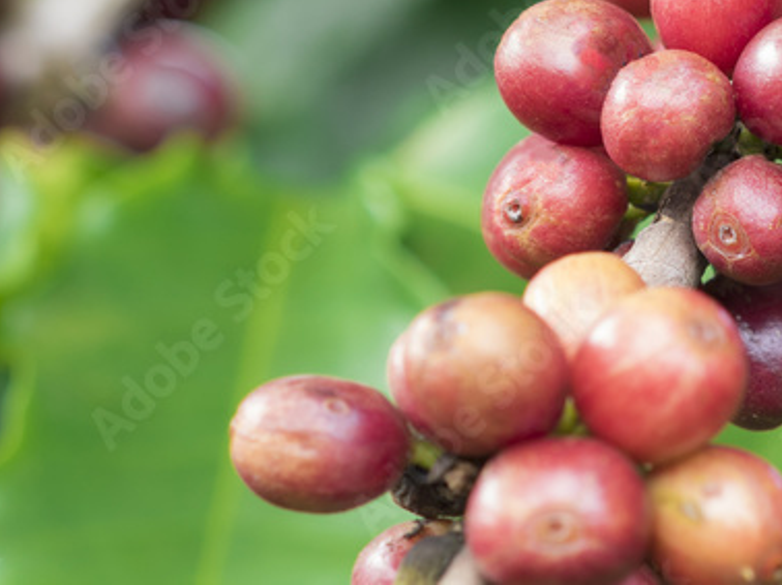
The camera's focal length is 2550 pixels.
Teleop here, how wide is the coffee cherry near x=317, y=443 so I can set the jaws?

approx. 1.0 cm

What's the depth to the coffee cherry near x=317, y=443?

approx. 20.0 cm

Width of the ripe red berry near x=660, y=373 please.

approx. 1.3 cm

